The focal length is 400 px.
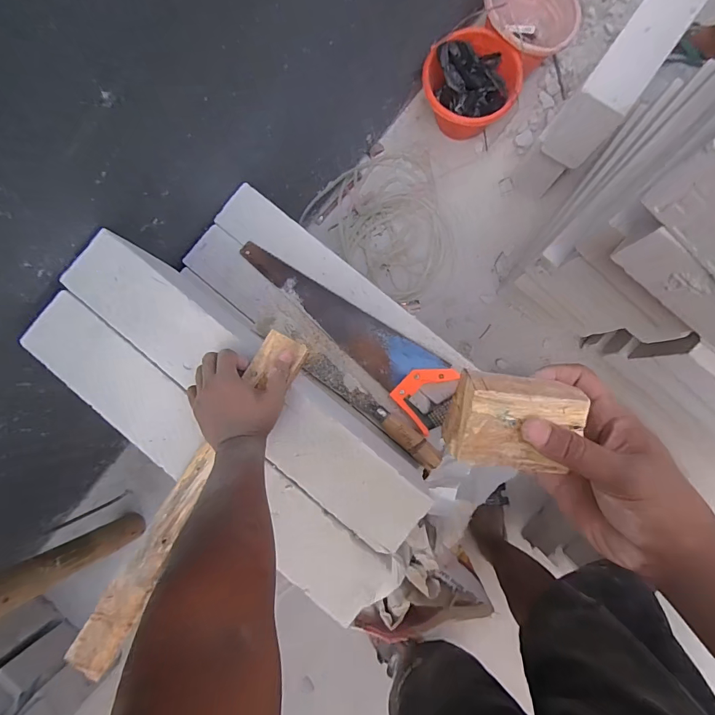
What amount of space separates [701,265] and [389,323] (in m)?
0.43

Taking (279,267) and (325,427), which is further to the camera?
(279,267)

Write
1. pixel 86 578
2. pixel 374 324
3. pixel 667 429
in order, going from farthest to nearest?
pixel 86 578 > pixel 667 429 > pixel 374 324

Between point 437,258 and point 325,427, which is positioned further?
point 437,258

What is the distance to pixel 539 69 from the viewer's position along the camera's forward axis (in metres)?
1.12

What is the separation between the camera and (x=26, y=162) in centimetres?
42.0

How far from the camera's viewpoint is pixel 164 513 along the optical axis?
500 millimetres

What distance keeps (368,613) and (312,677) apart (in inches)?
16.74

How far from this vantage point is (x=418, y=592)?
0.73 m

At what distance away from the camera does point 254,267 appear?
0.74 m

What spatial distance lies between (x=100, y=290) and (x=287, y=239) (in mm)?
318

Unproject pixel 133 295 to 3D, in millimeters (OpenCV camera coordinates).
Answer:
(-307, -86, 544)

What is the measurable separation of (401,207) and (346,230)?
0.17 meters

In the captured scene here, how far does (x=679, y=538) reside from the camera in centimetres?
22.6

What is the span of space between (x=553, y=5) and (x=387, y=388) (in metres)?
1.09

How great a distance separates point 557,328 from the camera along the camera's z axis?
3.594 feet

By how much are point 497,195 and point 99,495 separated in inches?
57.72

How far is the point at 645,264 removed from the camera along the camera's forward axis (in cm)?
47.8

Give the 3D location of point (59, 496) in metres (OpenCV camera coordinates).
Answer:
(-0.795, 0.371, 1.058)

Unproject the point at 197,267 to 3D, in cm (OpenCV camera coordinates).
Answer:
(-29.9, -16.8, 74.2)

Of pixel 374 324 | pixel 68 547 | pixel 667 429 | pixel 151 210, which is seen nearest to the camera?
pixel 151 210

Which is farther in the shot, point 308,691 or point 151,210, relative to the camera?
point 308,691

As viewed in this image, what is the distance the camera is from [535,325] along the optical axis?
110.8 centimetres
